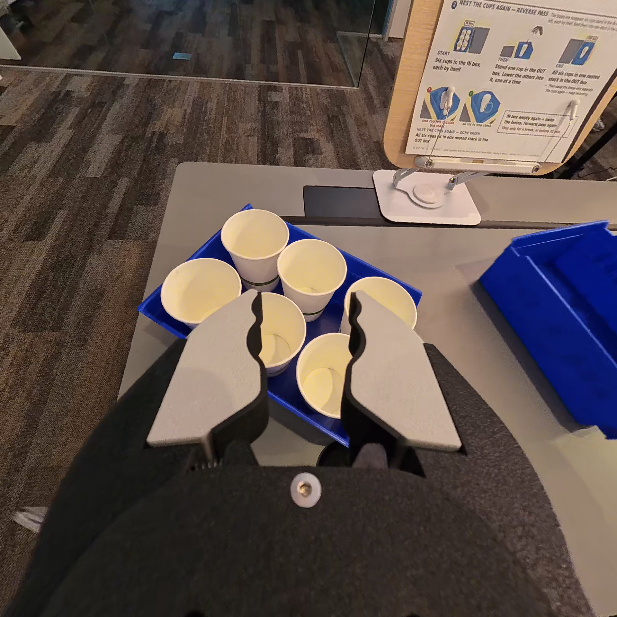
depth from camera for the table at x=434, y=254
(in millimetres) 513 millimetres.
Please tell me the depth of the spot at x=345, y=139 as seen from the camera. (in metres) 1.946 metres.
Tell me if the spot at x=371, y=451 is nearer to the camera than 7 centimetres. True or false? True.
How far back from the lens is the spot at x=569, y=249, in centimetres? 50.0 centimetres.
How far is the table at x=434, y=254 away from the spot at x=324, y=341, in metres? 0.346 metres.
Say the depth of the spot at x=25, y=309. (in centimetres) 111.3 centimetres.
